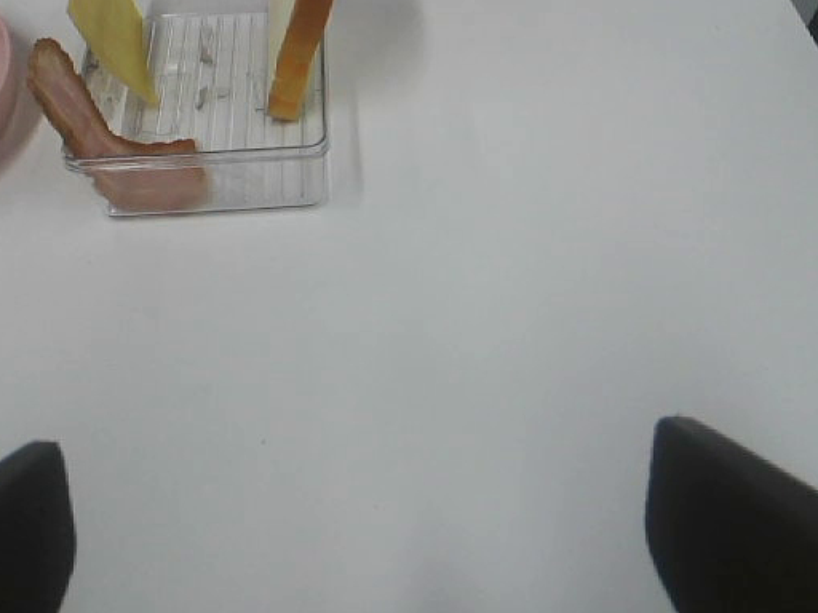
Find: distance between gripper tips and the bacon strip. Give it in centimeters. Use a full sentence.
The distance separating the bacon strip from the fingertips is 32.7 cm.

